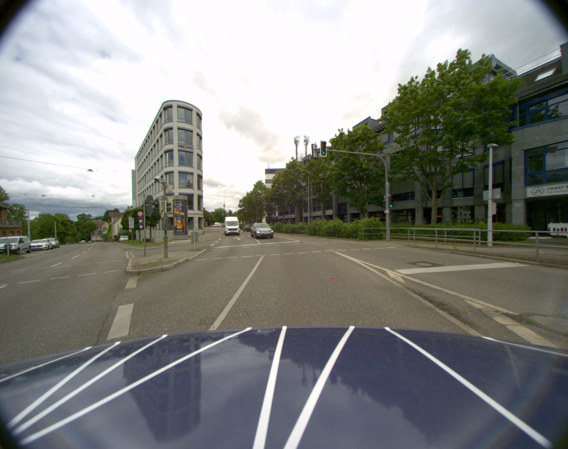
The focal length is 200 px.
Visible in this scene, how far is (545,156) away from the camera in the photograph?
14.2 metres

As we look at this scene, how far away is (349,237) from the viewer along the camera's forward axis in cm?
1697

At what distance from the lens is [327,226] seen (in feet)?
66.0

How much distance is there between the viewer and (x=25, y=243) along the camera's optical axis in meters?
20.0

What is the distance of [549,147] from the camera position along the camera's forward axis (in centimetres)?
1439

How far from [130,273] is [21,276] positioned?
5646mm

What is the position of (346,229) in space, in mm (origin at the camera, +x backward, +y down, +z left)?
(-17427, 211, -5350)

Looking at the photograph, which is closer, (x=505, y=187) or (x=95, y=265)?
(x=95, y=265)

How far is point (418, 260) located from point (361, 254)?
2.34 m

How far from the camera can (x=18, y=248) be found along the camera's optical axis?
739 inches

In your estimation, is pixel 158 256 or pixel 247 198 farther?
pixel 247 198

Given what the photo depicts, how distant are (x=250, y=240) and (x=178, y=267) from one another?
1122 cm

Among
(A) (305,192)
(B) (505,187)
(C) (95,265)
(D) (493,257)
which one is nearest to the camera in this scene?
(D) (493,257)

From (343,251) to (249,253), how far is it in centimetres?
533

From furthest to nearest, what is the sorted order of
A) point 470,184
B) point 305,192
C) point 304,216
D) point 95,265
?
point 304,216 → point 305,192 → point 470,184 → point 95,265

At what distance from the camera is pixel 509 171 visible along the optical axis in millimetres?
17590

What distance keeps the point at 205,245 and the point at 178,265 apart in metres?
9.75

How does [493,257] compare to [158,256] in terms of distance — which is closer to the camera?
[493,257]

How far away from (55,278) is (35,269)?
14.9 feet

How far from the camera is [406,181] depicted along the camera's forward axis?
23.5 metres

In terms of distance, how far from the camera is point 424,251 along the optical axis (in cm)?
968

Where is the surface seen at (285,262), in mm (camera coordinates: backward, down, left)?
(-8502, 1508, 1)

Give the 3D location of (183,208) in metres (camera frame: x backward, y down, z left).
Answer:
(-21.45, -2.00, 10.97)
